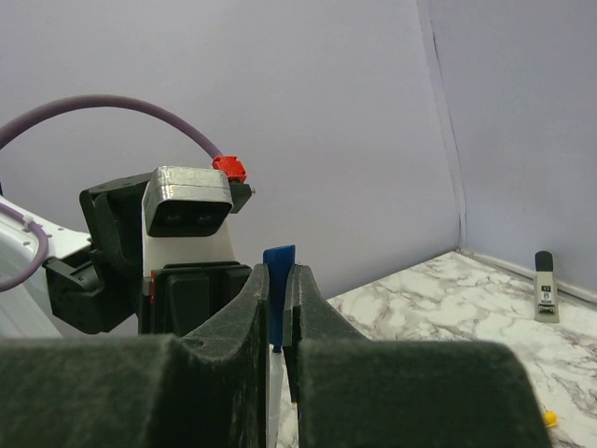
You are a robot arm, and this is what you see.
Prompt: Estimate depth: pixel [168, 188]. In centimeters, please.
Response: Roughly 18.8 centimeters.

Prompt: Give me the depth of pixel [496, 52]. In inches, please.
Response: Roughly 25.9 inches.

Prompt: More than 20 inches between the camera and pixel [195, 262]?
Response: No.

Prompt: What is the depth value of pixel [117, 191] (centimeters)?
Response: Roughly 25.6 centimeters.

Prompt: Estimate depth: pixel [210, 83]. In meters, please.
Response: Roughly 0.668 meters.

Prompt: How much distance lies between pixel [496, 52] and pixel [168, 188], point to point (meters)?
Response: Roughly 0.696 meters.

